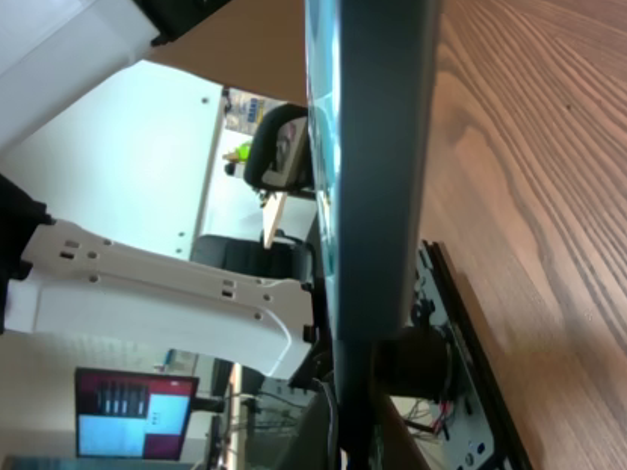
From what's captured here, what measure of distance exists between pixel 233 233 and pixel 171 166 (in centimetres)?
45.3

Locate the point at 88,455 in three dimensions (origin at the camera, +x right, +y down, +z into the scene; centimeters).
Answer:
(-75.3, 74.3, 170.6)

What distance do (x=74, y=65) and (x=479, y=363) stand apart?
14.24 inches

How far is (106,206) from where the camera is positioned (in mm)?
2434

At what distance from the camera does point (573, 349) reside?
321 millimetres

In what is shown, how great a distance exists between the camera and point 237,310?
35.3cm

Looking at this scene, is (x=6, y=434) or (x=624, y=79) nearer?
(x=624, y=79)

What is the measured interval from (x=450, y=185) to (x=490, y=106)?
0.309 ft

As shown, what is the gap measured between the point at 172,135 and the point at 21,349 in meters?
1.768

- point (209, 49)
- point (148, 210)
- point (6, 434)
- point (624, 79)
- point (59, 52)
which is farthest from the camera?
point (6, 434)

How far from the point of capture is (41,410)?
3.257 m

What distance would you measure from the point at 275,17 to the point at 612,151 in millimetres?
567

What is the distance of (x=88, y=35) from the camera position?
0.216 metres

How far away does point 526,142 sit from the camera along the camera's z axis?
41.3 cm

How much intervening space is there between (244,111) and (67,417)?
2.442m

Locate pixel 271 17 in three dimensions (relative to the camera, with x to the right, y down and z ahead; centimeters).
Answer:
(-6.2, -32.7, 74.2)

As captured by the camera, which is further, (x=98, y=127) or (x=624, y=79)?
(x=98, y=127)

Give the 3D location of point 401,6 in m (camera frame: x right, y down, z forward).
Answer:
(0.006, -0.017, 0.036)

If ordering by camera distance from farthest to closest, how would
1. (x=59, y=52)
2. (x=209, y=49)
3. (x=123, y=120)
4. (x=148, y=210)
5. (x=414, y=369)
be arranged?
(x=148, y=210) → (x=123, y=120) → (x=209, y=49) → (x=414, y=369) → (x=59, y=52)

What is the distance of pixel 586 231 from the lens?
0.329m

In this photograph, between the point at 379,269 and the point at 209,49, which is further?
the point at 209,49

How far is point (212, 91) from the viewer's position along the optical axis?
2.259m

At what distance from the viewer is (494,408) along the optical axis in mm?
376
